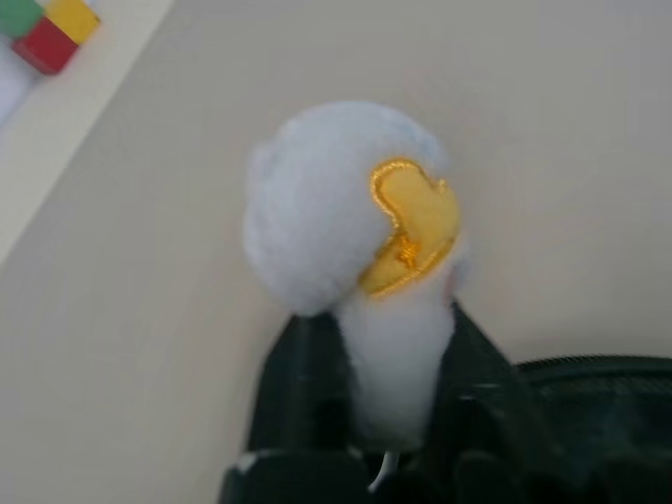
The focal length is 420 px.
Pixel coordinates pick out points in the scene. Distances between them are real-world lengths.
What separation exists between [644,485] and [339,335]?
0.045 meters

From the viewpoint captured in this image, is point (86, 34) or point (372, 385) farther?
point (86, 34)

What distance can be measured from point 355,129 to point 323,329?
3.3 centimetres

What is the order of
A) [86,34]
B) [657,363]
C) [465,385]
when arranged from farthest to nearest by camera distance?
[86,34] > [657,363] > [465,385]

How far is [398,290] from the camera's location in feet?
0.211

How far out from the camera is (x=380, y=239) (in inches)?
2.58

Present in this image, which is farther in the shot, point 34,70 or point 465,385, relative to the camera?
point 34,70

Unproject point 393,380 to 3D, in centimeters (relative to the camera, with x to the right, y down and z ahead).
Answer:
(0.9, 1.9, 6.3)

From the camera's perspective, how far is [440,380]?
6.0 cm

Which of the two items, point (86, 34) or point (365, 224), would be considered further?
point (86, 34)

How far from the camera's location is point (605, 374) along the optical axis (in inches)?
4.40

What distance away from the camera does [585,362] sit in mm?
116

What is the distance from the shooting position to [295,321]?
0.069 metres

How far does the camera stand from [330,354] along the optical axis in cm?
6.1

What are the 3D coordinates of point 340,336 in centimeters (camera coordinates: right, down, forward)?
(0.1, 1.3, 6.5)

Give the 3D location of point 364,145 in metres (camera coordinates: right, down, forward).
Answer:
(0.005, -0.018, 0.068)

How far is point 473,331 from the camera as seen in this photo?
0.219ft

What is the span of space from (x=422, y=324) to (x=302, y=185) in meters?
0.029

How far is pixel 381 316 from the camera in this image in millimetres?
64

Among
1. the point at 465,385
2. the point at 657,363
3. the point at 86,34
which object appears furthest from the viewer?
the point at 86,34

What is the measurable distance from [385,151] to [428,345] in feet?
0.104

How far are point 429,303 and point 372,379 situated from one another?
0.048 ft
